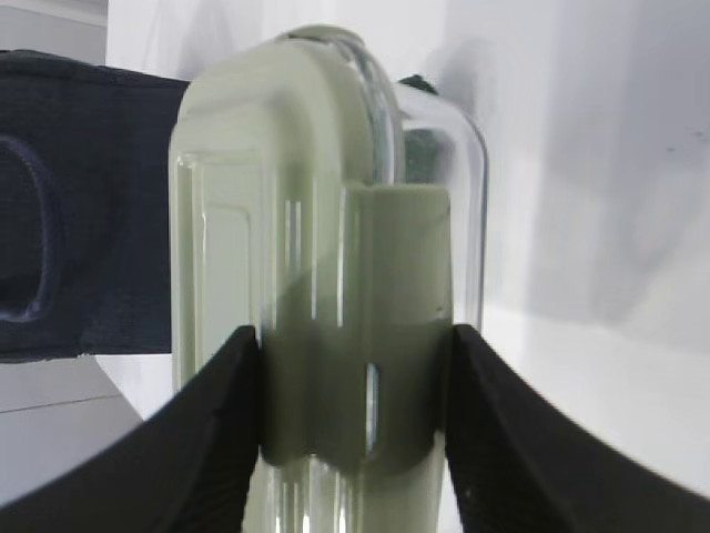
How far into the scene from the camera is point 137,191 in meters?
0.416

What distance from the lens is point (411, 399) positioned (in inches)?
3.89

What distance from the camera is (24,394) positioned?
3.637ft

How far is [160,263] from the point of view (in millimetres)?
435

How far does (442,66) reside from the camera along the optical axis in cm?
25.6

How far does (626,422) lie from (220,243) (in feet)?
0.491

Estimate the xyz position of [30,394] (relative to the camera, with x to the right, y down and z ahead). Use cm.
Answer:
(-66.4, 30.1, 111.5)

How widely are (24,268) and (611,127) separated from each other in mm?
368

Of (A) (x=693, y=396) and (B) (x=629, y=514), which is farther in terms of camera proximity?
(A) (x=693, y=396)

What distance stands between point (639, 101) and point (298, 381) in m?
0.155

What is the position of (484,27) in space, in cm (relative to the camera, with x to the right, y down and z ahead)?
(5.5, -9.4, 23.6)

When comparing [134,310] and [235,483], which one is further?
[134,310]

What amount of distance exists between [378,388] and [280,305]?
23mm

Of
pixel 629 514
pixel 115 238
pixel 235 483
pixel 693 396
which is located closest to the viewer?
pixel 629 514

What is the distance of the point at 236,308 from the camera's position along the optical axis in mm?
128

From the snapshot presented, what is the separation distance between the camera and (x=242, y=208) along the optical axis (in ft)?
0.397

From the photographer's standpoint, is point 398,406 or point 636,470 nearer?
point 636,470

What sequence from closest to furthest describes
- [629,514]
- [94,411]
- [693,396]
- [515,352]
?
[629,514], [693,396], [515,352], [94,411]

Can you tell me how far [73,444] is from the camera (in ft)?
3.791

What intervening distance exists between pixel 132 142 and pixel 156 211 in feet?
0.179

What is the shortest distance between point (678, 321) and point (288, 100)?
0.145 meters

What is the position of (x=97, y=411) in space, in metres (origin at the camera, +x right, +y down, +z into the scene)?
(-0.566, 0.359, 1.194)

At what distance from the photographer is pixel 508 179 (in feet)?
0.751
